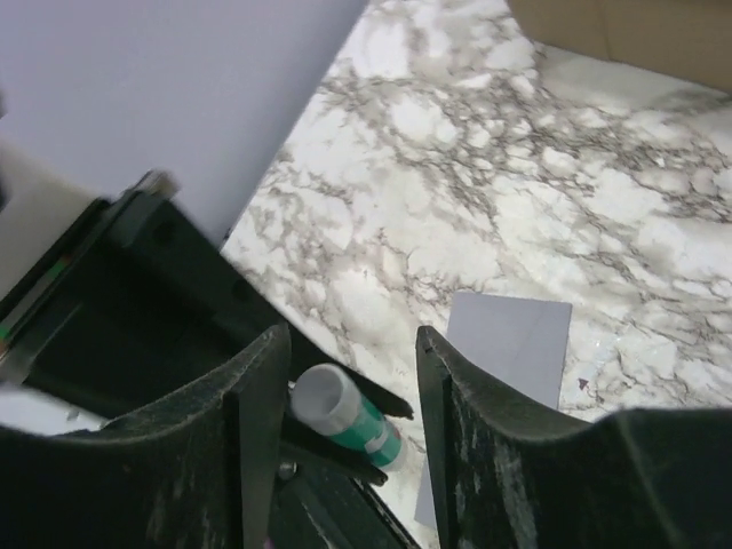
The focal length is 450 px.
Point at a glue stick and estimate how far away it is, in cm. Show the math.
Position in the image: (328, 403)
Edges: (332, 439), (370, 401)
Size in the image = sqrt((370 - 332)^2 + (439 - 401)^2) = 54 px
Actual size: about 1.8 cm
Distance from the camera = focal length * actual size / size in the image = 450 * 1.8 / 54 = 15.0 cm
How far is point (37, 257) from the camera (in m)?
0.132
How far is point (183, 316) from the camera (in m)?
0.149
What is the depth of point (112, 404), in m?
0.129
